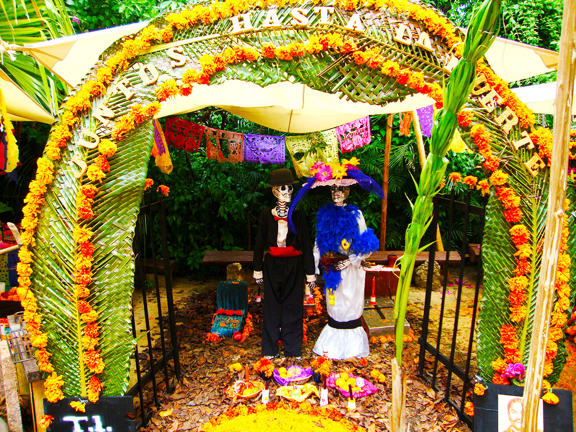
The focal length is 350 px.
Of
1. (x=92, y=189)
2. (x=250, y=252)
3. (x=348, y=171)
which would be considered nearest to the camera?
(x=92, y=189)

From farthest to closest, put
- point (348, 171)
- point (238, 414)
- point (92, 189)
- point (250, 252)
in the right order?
point (250, 252)
point (348, 171)
point (238, 414)
point (92, 189)

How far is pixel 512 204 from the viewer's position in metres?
2.60

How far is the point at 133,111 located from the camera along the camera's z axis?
8.47 ft

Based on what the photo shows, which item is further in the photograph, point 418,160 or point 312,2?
point 418,160

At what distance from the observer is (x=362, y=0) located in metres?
2.76

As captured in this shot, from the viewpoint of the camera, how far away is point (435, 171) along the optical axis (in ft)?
2.22

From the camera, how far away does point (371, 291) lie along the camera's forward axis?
17.4 feet

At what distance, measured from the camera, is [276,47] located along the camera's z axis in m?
2.72

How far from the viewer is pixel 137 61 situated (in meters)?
2.68

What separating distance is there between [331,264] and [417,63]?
2.22 m

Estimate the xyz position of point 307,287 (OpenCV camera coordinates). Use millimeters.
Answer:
(286, 1048, 5172)

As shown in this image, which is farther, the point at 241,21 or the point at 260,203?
the point at 260,203

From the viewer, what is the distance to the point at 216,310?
227 inches

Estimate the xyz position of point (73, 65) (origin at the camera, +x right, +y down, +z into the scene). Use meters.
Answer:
(-1.68, -1.18, 2.77)

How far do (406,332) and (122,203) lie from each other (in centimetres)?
362

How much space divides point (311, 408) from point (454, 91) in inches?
131

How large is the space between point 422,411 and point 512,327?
1.21m

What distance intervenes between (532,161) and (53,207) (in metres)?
3.54

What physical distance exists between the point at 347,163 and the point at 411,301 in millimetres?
3212

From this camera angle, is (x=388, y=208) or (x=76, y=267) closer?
(x=76, y=267)

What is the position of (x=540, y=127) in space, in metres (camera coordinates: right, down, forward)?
(1.96, -0.69, 2.75)

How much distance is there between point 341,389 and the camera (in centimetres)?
347
